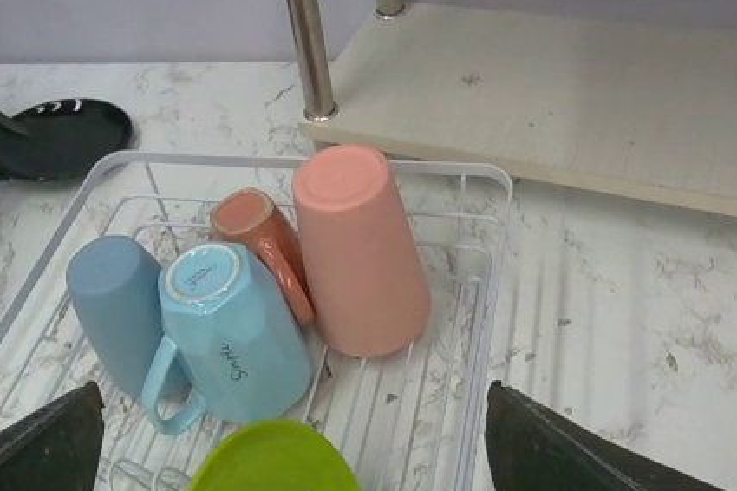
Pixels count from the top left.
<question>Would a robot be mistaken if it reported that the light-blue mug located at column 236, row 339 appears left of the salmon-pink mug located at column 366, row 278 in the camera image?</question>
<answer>no</answer>
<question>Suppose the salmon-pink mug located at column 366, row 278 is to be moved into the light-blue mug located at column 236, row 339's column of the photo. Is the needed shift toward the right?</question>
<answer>no</answer>
